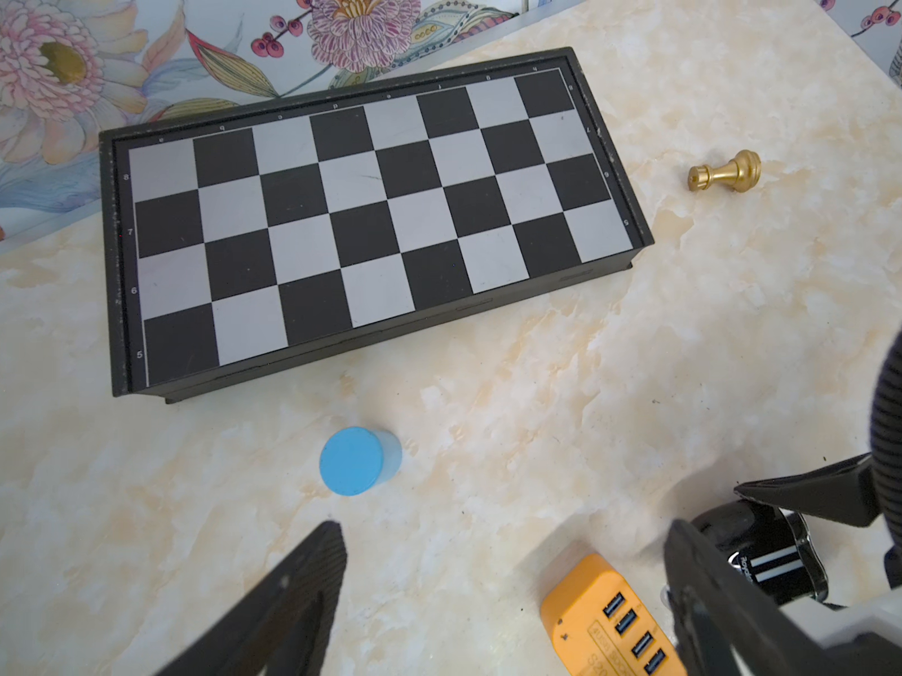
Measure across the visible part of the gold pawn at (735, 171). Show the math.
Real size ≈ 5.2 cm
Endpoints: (689, 171), (761, 171)
Apparent size = 761 - 689 = 72 px
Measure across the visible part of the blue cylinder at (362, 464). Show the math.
Real size ≈ 2.9 cm
Endpoints: (346, 428), (373, 486)
Apparent size = sqrt((373 - 346)^2 + (486 - 428)^2) = 64 px
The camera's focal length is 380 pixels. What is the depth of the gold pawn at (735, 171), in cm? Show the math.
Distance = focal length * real size / apparent size = 380 * 5.2 / 72 = 27.4 cm
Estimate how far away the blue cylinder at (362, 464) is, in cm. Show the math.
Distance = focal length * real size / apparent size = 380 * 2.9 / 64 = 17.2 cm
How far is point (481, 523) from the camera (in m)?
0.231
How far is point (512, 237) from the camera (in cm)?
24.1
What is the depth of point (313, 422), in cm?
23.8
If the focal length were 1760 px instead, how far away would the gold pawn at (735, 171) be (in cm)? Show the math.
Distance = focal length * real size / apparent size = 1760 * 5.2 / 72 = 127.1 cm
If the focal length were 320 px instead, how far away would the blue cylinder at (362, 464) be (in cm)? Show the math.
Distance = focal length * real size / apparent size = 320 * 2.9 / 64 = 14.5 cm
